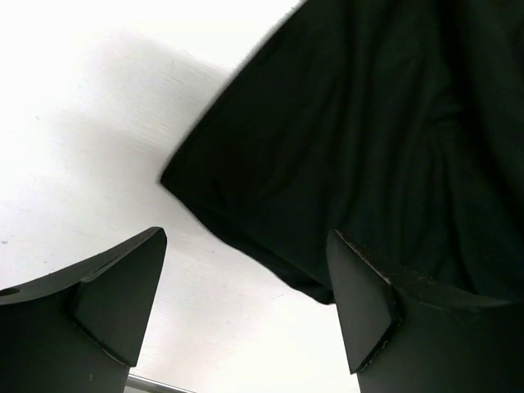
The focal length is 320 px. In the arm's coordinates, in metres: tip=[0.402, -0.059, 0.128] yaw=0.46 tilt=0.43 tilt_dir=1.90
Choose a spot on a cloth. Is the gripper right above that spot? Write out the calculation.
Cloth: at (370, 124)
Going straight down, the gripper lands at: (241, 158)
Offset right in the image ~ 0.095 m
Offset up in the image ~ 0.027 m
Image right, in the arm's axes = (cos(yaw), sin(yaw)) = (cos(0.46), sin(0.46)) = (0.896, 0.444)
Image up, in the arm's axes = (-sin(yaw), cos(yaw)) = (-0.444, 0.896)
Move = offset right * image right + offset up * image up = 0.095 * (0.896, 0.444) + 0.027 * (-0.444, 0.896) = (0.073, 0.066) m
New position = tip + move = (0.402, -0.059) + (0.073, 0.066) = (0.475, 0.007) m
Distance to move = sqrt(0.073**2 + 0.066**2) = 0.098 m
Lined up (within 0.02 m)? 0.098 >= 0.02, so no
